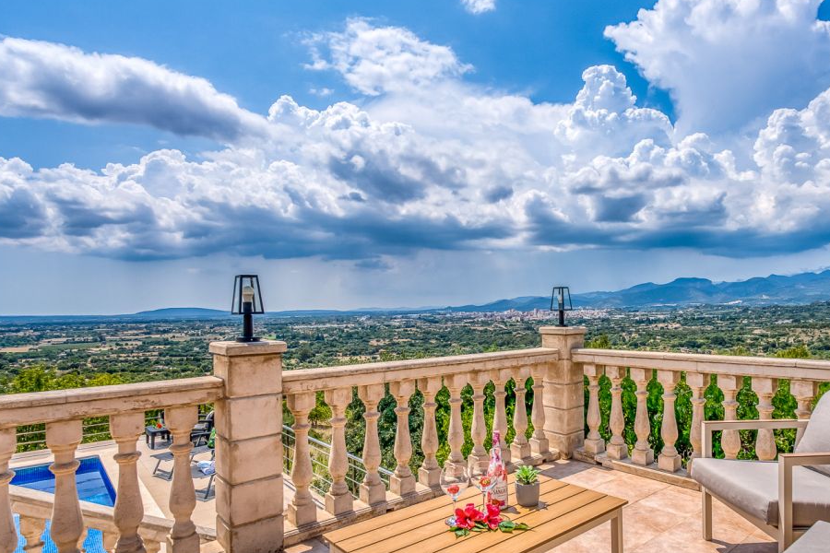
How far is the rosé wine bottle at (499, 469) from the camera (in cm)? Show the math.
Opposite edges: (496, 431), (498, 505)
True size: about 38.0 cm
Size in the image = sqrt((498 - 496)^2 + (505 - 431)^2) = 74 px
Focal length: about 480 px
Depth = focal length * true size / size in the image = 480 * 38.0 / 74 = 246.5 cm
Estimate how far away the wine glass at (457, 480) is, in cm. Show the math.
Opposite edges: (449, 458), (453, 502)
True size: about 38.2 cm
Size in the image = sqrt((453 - 449)^2 + (502 - 458)^2) = 44 px
Depth = focal length * true size / size in the image = 480 * 38.2 / 44 = 416.7 cm
